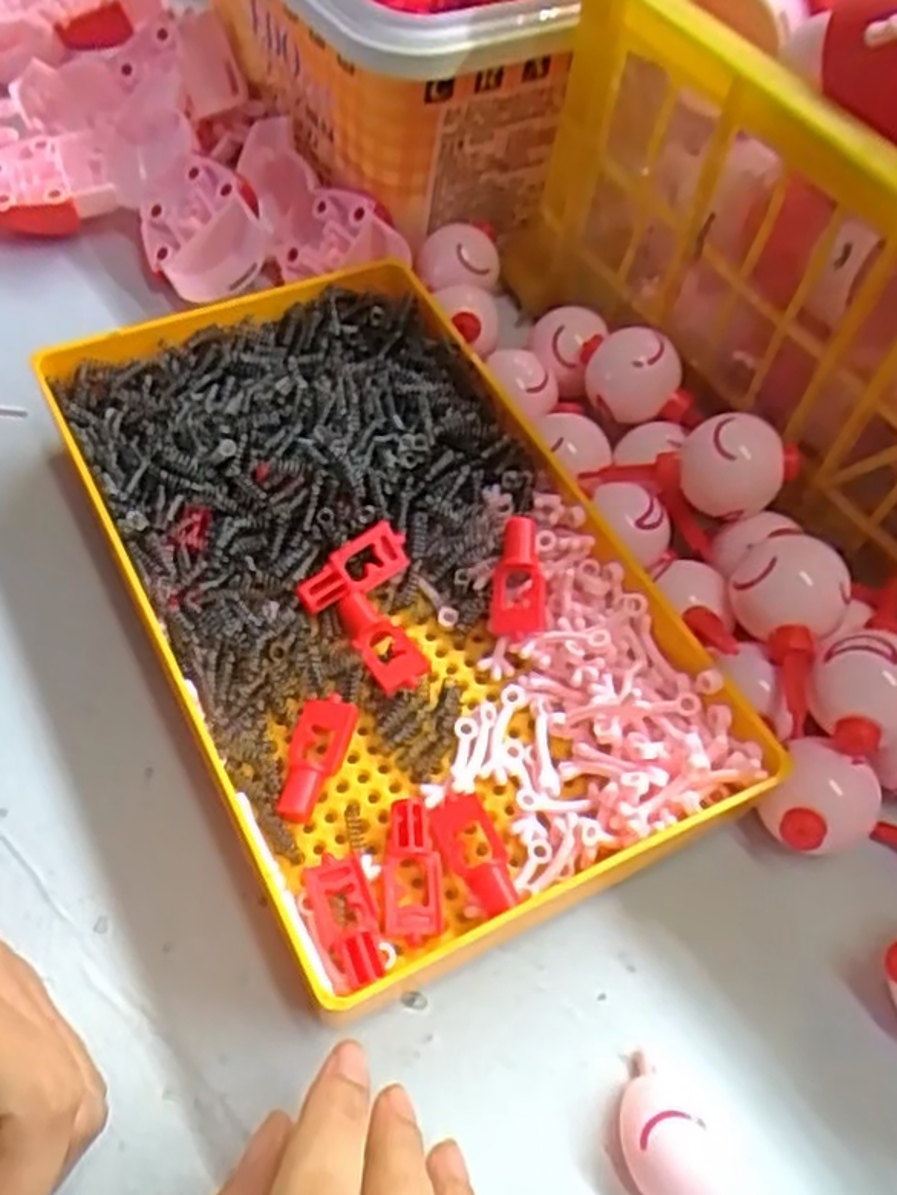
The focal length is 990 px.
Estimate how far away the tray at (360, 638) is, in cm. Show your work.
Edge pixels: (241, 295), (550, 914)
Actual size ≈ 22.7 cm
Size in the image = √((550 - 241)² + (914 - 295)²) = 692 px
Depth = focal length · actual size / size in the image = 990 · 22.7 / 692 = 32.5 cm
